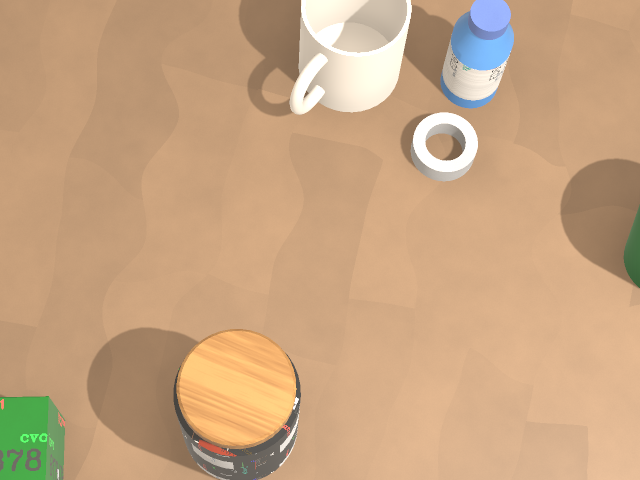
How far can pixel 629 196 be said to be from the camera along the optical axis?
3.458ft

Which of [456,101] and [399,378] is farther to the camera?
[456,101]

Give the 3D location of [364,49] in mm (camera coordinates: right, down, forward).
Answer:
(36, -156, 1085)

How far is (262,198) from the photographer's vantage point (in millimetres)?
1042

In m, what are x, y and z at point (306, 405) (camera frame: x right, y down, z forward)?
(-0.010, 0.123, 0.988)

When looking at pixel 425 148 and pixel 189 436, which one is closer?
pixel 189 436

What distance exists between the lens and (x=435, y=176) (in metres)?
1.046

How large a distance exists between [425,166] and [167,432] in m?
0.285

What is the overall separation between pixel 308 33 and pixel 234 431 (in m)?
0.313

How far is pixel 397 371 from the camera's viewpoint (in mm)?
999

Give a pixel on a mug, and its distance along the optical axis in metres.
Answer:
(344, 70), 1.003 metres

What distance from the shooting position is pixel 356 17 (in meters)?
1.085

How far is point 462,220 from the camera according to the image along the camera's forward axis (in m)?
1.042

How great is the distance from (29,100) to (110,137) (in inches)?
2.88

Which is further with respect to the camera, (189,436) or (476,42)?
(476,42)

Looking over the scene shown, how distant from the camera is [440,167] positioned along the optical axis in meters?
1.036

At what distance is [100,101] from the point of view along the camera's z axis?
106.6cm

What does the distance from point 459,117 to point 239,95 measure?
0.583 ft
